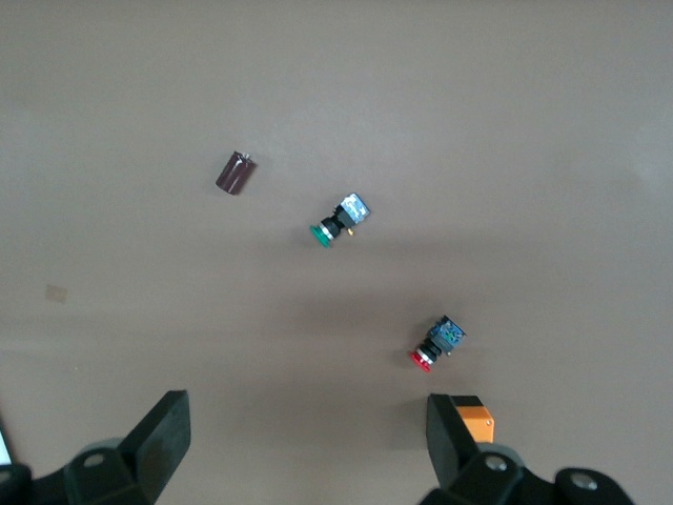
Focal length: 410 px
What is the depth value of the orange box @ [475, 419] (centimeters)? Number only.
54.1

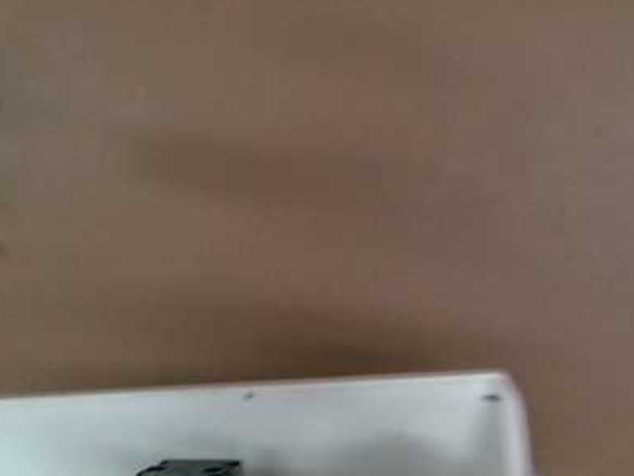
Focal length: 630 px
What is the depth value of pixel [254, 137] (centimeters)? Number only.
46.2

